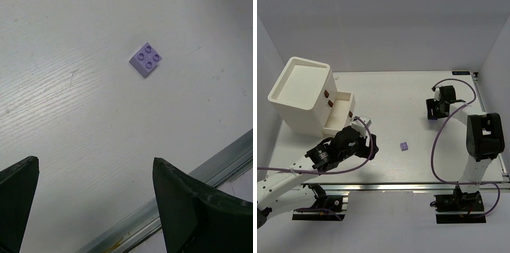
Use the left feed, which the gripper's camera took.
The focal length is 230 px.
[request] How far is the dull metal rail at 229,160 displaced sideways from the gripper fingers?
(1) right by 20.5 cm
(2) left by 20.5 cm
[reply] 1
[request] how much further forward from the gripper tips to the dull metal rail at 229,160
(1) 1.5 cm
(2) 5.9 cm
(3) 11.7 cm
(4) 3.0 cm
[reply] 3
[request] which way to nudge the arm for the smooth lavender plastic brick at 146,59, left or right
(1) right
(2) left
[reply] 1
